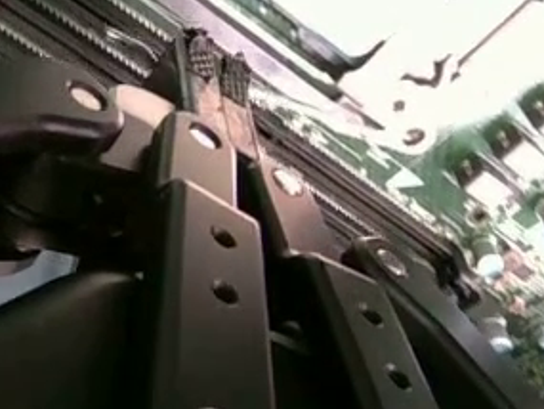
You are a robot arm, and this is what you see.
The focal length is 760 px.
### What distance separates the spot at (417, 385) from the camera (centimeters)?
9.9 cm

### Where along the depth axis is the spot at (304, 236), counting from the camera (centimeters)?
12.5 cm

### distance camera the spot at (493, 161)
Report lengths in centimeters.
19.6 cm

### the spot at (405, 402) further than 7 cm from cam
Yes

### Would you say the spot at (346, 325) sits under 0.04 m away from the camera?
No

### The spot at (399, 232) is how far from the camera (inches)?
8.0 in

